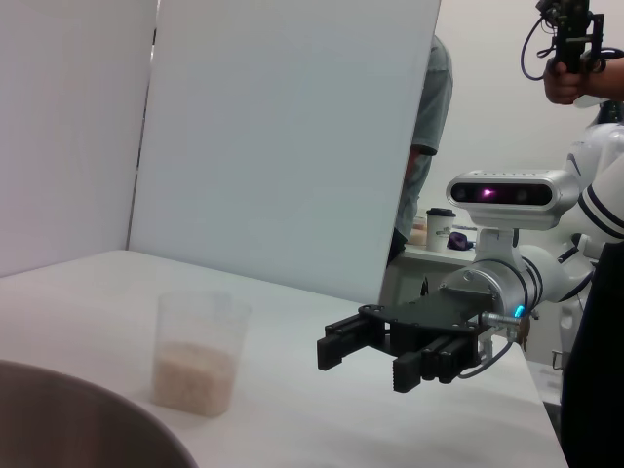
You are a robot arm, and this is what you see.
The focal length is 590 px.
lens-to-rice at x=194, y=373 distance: 427mm.
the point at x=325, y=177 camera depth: 826mm.
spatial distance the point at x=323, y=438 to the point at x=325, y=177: 454mm.
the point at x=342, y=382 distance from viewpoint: 541mm.
